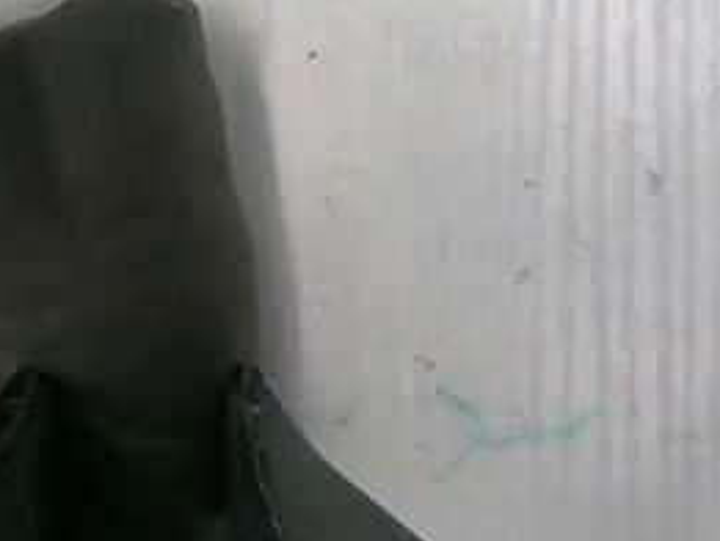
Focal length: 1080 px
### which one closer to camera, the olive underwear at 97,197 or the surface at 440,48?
That's the olive underwear at 97,197.

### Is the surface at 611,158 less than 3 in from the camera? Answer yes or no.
No

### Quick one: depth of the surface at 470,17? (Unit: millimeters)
The camera is 165 mm from the surface at 470,17.

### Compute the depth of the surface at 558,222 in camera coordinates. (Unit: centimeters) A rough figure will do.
The depth is 17 cm.

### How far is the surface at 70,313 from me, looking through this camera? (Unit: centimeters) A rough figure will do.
Depth: 13 cm.

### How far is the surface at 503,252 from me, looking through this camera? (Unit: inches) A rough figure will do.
Roughly 7 in from the viewpoint.

